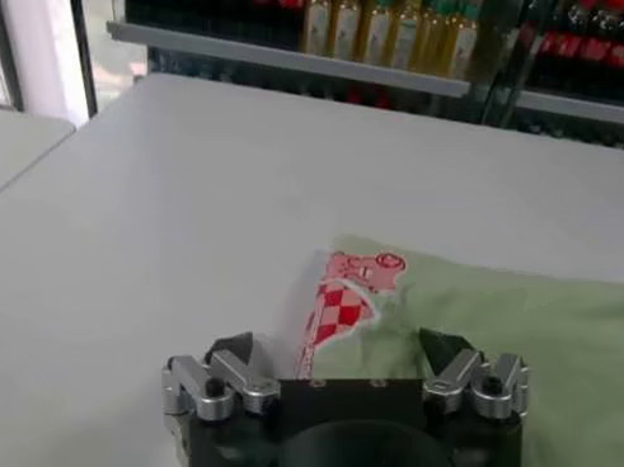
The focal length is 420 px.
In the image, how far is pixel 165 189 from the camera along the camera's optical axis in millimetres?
348

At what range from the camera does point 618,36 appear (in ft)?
3.368

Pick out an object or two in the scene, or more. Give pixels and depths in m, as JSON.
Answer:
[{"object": "red-and-white checkered logo", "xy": [339, 301], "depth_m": 0.250}]

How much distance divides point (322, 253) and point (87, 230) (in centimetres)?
16.7

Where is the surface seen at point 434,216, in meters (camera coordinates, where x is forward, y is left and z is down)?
(0.379, -0.110, -0.015)

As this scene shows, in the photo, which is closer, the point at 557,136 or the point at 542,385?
the point at 542,385

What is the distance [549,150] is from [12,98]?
6.553 feet

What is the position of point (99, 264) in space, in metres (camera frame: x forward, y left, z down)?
(0.269, 0.136, 0.020)

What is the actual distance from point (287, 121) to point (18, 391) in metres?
0.384

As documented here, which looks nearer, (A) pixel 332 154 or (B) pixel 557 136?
(A) pixel 332 154

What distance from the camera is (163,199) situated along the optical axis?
0.336 metres

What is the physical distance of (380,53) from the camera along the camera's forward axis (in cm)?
104.5

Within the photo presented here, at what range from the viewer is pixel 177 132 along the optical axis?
1.419 feet

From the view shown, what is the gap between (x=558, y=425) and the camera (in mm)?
213

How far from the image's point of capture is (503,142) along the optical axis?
1.801ft

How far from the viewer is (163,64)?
125.6cm

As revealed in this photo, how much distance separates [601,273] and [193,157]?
373 mm

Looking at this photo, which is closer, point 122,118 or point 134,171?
point 134,171
